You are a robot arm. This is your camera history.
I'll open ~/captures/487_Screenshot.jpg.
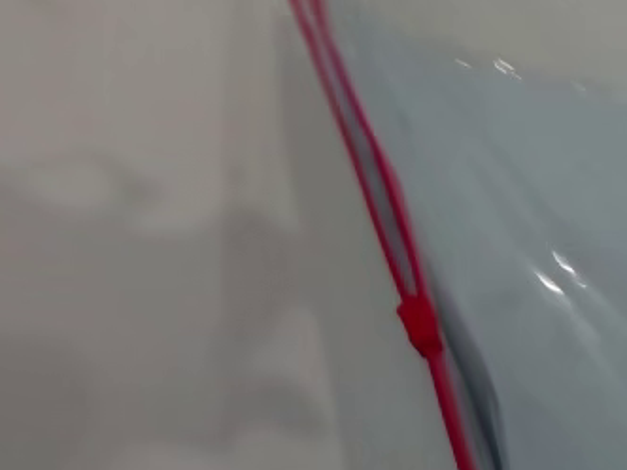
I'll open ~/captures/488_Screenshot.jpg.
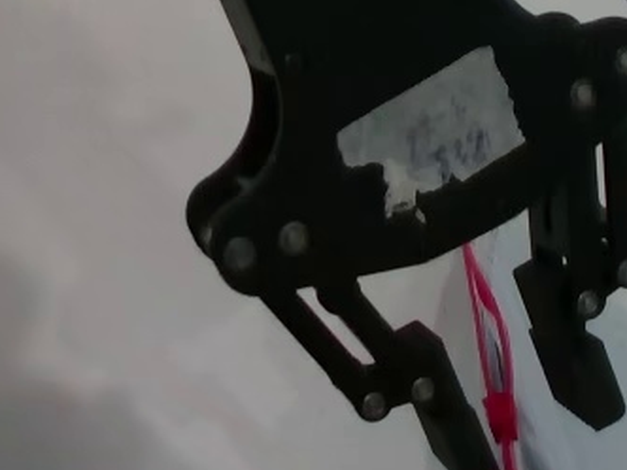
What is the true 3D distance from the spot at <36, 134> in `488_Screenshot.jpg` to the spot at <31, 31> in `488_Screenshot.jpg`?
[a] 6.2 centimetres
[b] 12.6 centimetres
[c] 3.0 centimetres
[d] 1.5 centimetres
a

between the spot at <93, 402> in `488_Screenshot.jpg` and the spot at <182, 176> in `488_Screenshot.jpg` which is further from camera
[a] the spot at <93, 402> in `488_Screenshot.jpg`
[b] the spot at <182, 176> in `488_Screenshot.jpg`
b

